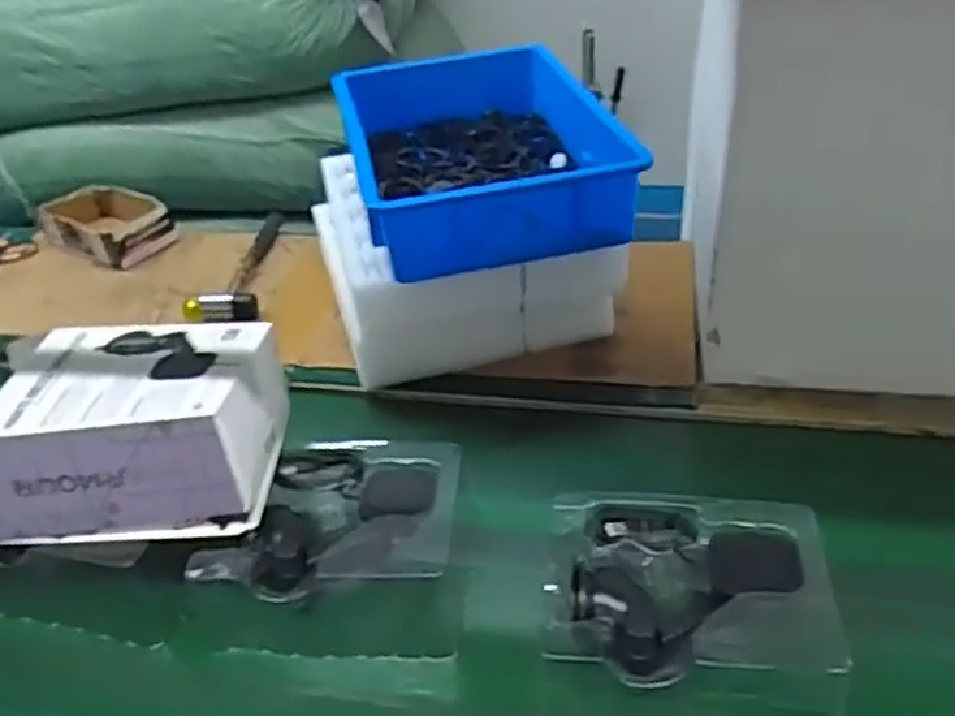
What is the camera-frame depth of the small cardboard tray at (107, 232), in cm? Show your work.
Opposite edges: (40, 205), (176, 241)
Real size parallel to the image plane ~ 20.1 cm
Size in pixels = sqrt((176 - 40)**2 + (241 - 205)**2) = 141 px
Focal length ~ 870 px
Depth = focal length * real size / size in pixels = 870 * 20.1 / 141 = 124.0 cm
